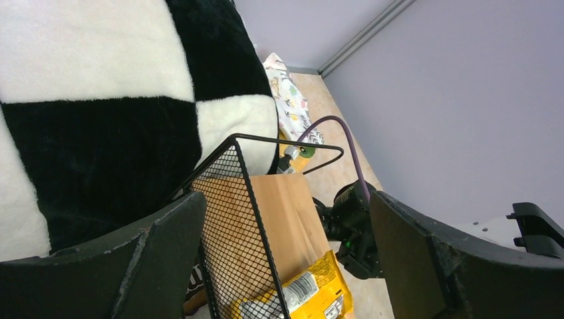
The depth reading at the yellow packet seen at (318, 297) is twenty-five centimetres.
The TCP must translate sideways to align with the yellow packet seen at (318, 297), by three centimetres right.
